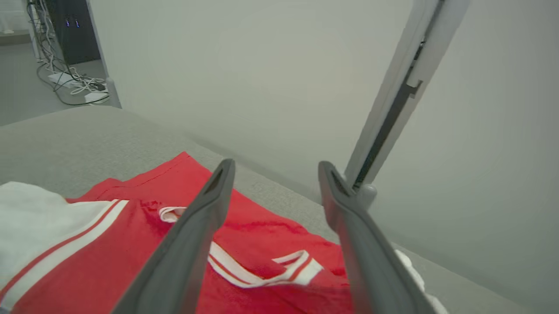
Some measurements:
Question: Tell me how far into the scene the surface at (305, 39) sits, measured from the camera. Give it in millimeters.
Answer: 444 millimeters

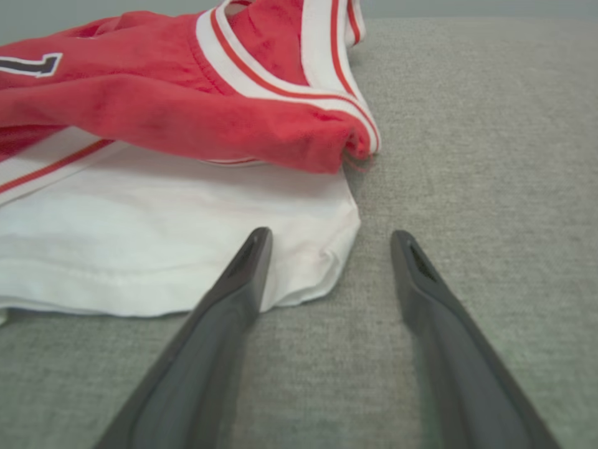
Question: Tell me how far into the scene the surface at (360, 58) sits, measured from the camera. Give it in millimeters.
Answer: 183 millimeters

